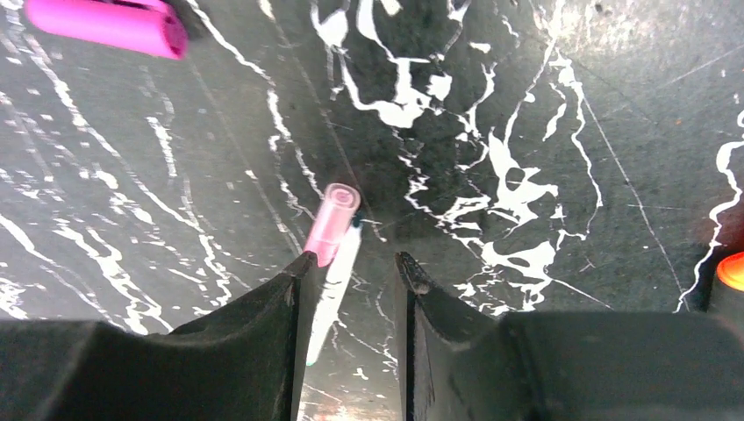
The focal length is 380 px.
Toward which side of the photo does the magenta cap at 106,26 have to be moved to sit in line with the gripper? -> right
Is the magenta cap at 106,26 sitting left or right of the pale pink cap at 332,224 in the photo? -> left
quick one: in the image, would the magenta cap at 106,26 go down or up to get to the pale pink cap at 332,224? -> down
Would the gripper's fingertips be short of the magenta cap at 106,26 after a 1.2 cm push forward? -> yes
